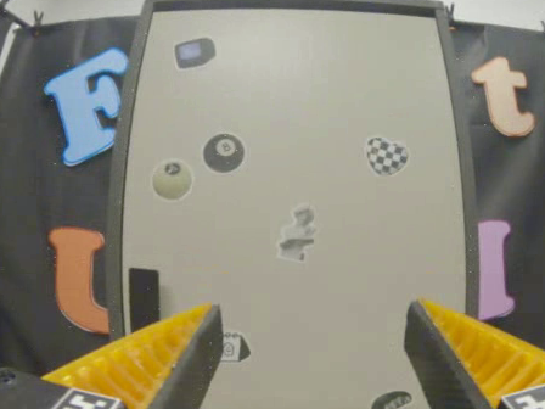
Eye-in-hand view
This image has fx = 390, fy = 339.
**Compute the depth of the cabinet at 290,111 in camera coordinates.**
The depth is 16.3 inches.

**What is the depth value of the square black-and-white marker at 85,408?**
2.8 inches from the camera.

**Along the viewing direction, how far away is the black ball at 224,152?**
Close to 16.2 inches.

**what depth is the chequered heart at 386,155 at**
Roughly 15.8 inches from the viewpoint.

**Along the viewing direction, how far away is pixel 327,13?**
I'd estimate 16.7 inches.

